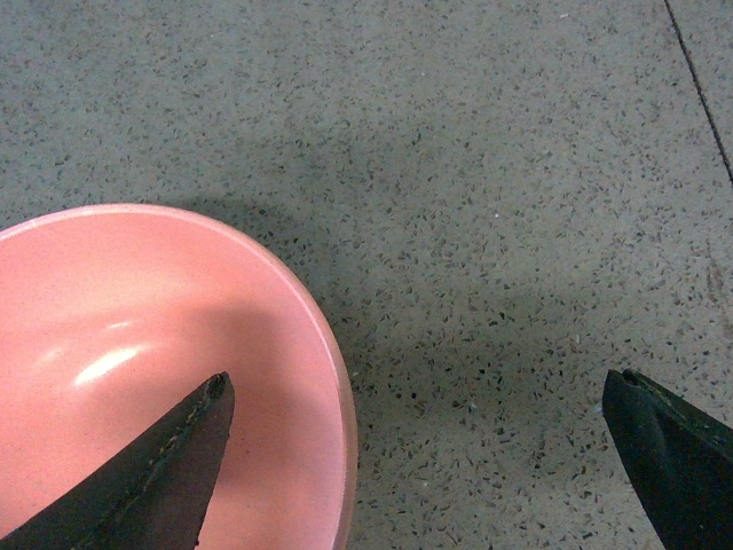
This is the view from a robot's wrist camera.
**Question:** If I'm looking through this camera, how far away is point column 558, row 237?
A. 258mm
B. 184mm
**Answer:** B

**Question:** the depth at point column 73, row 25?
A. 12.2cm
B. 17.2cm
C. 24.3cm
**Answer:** C

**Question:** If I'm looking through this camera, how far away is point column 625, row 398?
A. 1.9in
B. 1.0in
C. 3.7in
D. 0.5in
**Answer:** C

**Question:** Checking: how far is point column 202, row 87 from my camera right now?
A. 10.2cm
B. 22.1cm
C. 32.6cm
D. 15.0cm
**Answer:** B

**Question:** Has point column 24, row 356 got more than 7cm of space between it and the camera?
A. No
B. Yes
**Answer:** B

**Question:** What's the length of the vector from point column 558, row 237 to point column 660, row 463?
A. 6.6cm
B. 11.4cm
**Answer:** B

